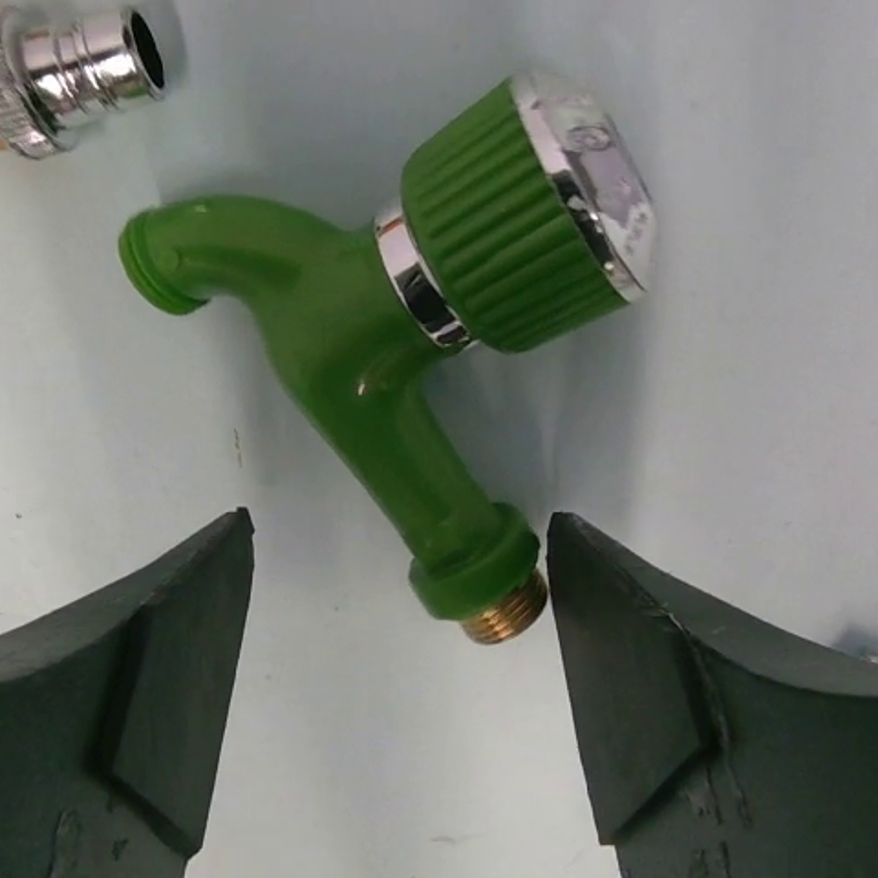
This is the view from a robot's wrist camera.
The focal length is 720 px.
Operator: Suppose someone mistakenly exchanged the positions of the orange faucet at <13, 81> and the green faucet at <516, 236>. Would the orange faucet at <13, 81> end up on the right or left of the green faucet at <516, 236> from this camera's view?
Robot: right
Operator: Which way would a fan aimed from the orange faucet at <13, 81> at the green faucet at <516, 236> push the air, left or right as seen by the camera?
Robot: right
